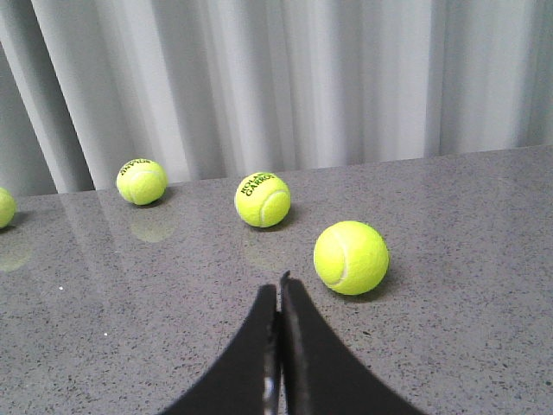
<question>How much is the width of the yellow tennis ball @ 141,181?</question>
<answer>0.068m</answer>
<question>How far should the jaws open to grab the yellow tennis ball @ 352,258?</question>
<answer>0.066m</answer>
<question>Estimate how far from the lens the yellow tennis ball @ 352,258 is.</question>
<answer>0.362m</answer>
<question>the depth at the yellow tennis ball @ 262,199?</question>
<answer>0.491m</answer>
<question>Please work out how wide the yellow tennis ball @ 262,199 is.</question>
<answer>0.064m</answer>
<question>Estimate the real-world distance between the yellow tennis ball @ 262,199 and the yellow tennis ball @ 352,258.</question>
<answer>0.159m</answer>
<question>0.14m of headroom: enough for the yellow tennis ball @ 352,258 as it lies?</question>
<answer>yep</answer>
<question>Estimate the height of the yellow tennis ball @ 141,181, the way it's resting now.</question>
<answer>0.062m</answer>
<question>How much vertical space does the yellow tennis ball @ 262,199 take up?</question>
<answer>0.063m</answer>
